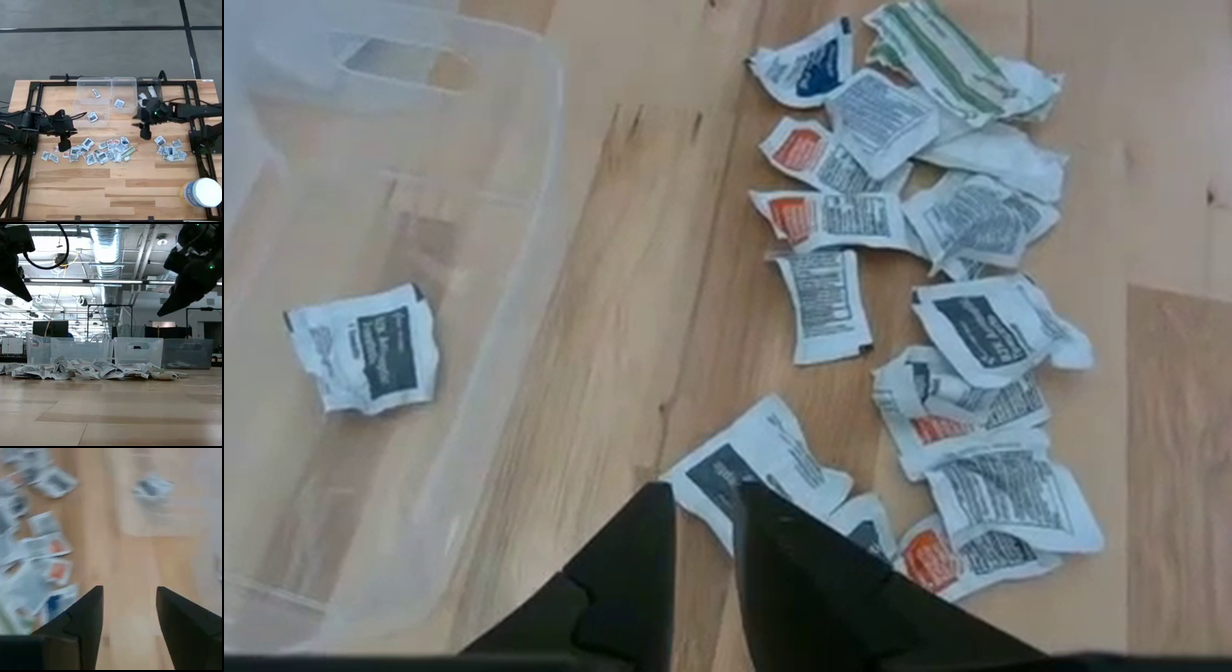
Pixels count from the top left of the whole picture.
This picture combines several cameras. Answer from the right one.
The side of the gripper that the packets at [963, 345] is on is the right.
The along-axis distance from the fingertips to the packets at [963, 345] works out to 146 mm.
